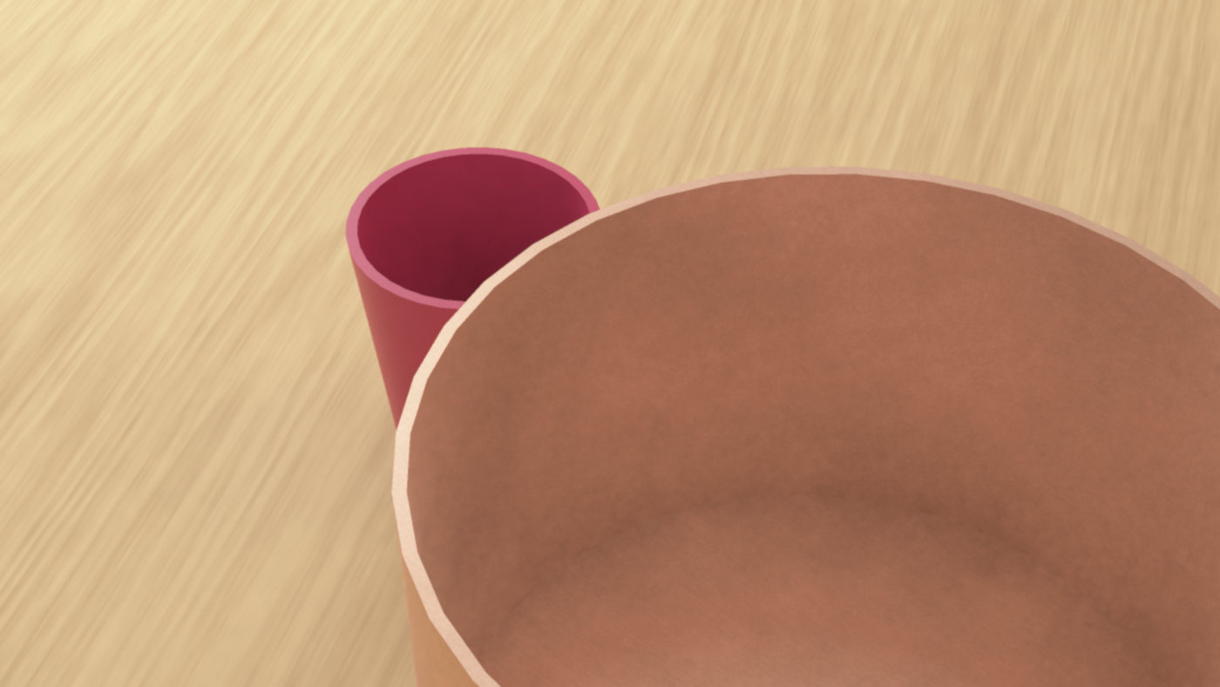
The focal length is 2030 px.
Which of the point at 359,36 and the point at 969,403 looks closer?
the point at 969,403

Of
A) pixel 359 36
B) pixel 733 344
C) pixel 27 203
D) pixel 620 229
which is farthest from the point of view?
pixel 359 36

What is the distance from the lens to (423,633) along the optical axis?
40.6 centimetres

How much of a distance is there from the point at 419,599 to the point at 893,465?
0.649 ft

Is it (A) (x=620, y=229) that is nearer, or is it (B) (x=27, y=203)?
(A) (x=620, y=229)

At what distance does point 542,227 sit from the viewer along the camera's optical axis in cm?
56.4

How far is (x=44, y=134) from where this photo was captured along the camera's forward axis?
697mm

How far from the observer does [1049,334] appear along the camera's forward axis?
1.666 feet

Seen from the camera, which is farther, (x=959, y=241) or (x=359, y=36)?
(x=359, y=36)

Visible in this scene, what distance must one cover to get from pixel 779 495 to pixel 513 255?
10.1cm

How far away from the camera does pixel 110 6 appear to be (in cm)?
75.6

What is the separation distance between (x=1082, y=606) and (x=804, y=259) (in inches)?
4.81

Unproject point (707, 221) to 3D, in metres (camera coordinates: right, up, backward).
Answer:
(0.024, 0.030, -0.501)

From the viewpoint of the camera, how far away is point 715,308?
20.50 inches

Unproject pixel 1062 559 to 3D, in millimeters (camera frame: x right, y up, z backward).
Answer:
(121, -58, -545)

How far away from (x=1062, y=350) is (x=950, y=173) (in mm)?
189

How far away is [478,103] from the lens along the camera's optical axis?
71.3 cm

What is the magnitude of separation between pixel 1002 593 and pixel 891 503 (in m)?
0.04

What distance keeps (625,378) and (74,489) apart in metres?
0.17

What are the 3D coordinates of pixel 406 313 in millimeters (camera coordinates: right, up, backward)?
(-52, 8, -517)

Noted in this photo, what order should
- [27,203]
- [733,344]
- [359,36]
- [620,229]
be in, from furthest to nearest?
[359,36] → [27,203] → [733,344] → [620,229]

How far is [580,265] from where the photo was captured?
0.49 meters

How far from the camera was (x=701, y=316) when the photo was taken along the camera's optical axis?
1.708ft
